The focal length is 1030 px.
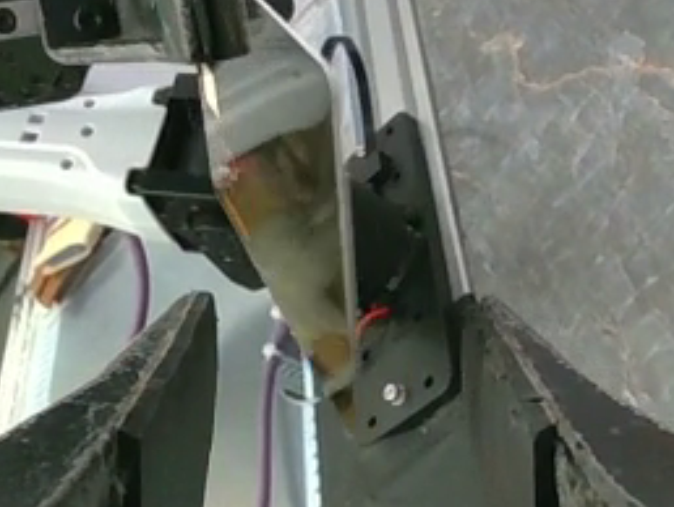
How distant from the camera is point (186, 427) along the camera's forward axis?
0.097m

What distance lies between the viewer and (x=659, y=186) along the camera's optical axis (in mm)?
429

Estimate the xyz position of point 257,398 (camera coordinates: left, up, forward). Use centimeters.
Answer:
(4.6, -8.4, 60.2)

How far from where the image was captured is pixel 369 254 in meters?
0.519

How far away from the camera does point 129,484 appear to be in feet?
0.274

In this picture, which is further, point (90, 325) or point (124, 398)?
point (90, 325)

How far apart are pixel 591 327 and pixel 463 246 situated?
107mm

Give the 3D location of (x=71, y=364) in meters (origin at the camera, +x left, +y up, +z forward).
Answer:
(0.225, -0.094, 0.879)

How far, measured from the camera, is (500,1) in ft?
1.924

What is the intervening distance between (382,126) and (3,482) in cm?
55.7

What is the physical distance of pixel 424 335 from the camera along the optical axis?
50.2 cm

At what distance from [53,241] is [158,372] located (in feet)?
2.874

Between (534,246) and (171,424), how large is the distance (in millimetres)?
396

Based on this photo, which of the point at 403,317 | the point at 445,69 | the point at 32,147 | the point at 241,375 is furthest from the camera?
the point at 445,69

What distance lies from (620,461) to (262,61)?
114 millimetres

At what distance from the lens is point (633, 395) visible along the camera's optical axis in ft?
1.305

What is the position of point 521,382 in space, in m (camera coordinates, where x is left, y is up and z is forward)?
(-0.019, -0.013, 0.106)

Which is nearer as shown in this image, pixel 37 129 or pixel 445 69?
pixel 37 129

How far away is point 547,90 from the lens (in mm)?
519

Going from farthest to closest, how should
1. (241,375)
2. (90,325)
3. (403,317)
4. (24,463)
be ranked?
1. (90,325)
2. (403,317)
3. (241,375)
4. (24,463)

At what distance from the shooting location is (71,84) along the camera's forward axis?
38.5 centimetres

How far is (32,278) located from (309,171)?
83.7 cm

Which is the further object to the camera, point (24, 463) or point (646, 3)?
point (646, 3)
